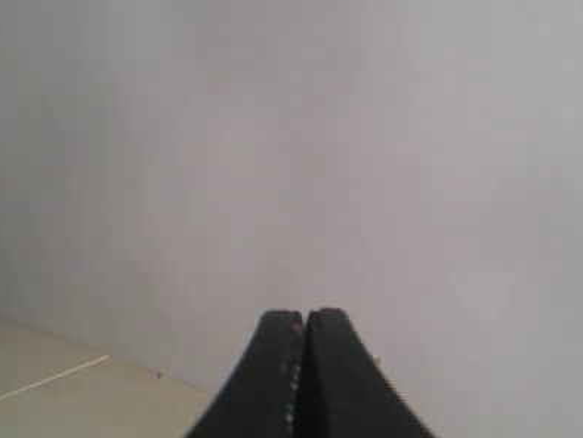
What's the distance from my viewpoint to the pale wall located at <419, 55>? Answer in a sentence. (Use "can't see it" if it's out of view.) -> The camera is 780 millimetres from the pale wall located at <419, 55>.
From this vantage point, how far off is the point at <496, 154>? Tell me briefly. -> Roughly 758 millimetres.
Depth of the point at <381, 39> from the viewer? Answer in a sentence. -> It's 801 millimetres away.
